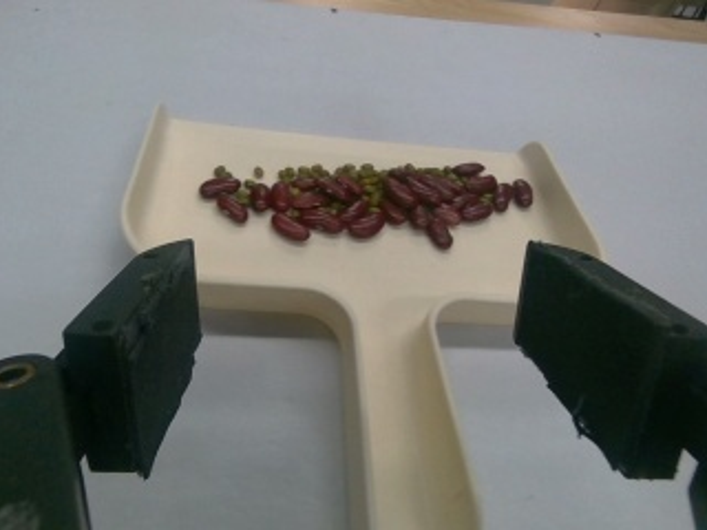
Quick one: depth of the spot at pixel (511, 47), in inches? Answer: 13 inches
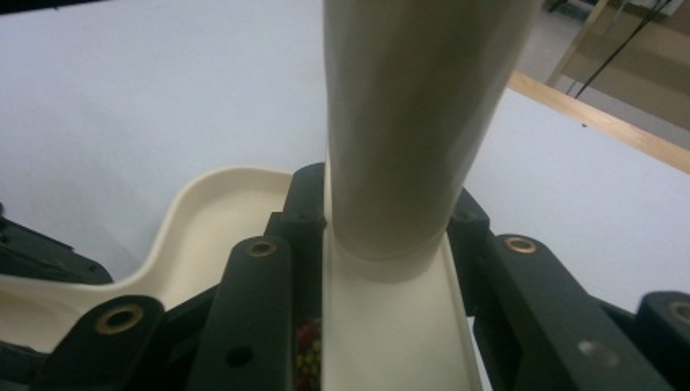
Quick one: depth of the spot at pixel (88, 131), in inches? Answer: 8 inches
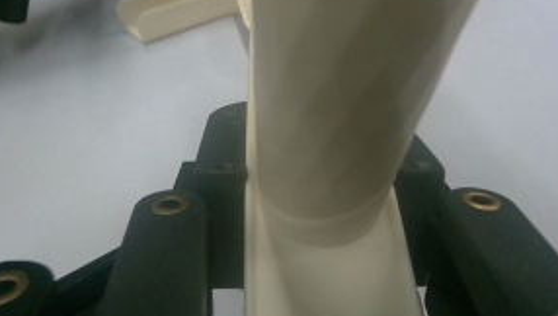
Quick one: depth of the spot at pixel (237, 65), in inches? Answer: 10 inches
